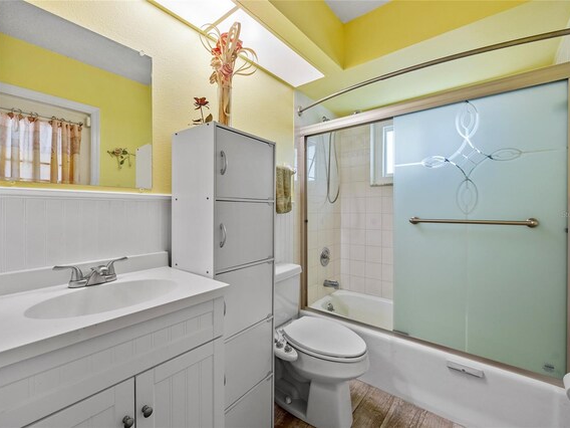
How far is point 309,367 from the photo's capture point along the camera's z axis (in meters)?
1.42

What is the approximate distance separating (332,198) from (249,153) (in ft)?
5.20

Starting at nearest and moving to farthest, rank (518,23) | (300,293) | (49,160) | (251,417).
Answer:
(49,160), (251,417), (518,23), (300,293)

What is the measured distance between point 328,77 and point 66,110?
175 centimetres

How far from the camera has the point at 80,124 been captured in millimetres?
1056

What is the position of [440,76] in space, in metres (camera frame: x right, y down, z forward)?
(1.17, -1.04, 2.01)

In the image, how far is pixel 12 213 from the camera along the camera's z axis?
887 millimetres

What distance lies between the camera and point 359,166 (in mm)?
2693

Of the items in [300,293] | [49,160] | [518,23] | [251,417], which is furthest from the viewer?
[300,293]

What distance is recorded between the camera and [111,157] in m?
1.14

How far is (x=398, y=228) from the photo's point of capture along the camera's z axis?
6.16 feet

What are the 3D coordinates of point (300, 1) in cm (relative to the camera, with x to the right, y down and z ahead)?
(9, -129, 157)

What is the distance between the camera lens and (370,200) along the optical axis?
265 centimetres

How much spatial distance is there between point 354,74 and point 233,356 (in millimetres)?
2112

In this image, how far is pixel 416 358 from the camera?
1.66 metres

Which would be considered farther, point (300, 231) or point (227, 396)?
point (300, 231)

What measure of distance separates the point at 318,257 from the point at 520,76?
5.95ft

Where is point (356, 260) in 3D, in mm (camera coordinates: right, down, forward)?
(744, 489, 2739)

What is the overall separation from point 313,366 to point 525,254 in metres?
1.31

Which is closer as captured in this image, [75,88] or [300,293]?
[75,88]

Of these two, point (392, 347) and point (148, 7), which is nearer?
point (148, 7)

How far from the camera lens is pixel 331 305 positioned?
8.04ft

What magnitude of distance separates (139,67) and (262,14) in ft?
2.41
